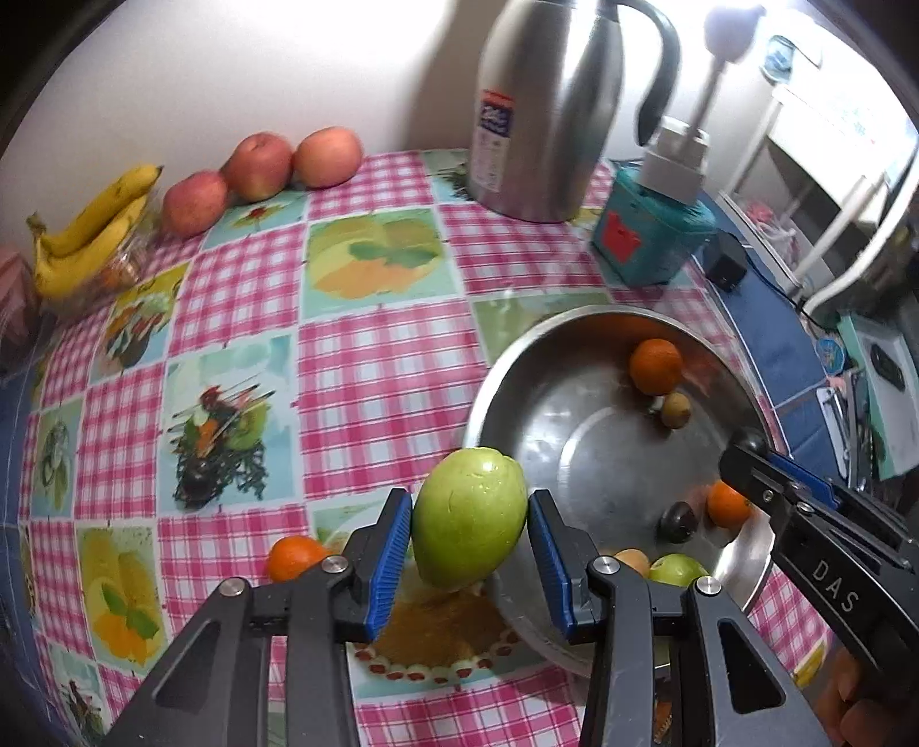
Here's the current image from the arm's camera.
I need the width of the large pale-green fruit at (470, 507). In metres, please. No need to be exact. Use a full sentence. Width-wise, the large pale-green fruit at (470, 507) comes in at 0.03 m.
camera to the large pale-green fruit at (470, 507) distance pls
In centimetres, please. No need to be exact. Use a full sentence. The large pale-green fruit at (470, 507) sits 10 cm from the camera.
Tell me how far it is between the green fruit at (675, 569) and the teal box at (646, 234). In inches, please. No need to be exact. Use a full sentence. The actual distance between the green fruit at (675, 569) and the teal box at (646, 234) is close to 9 in.
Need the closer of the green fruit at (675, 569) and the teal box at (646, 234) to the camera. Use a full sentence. Of the green fruit at (675, 569) and the teal box at (646, 234), the lower depth value goes to the green fruit.
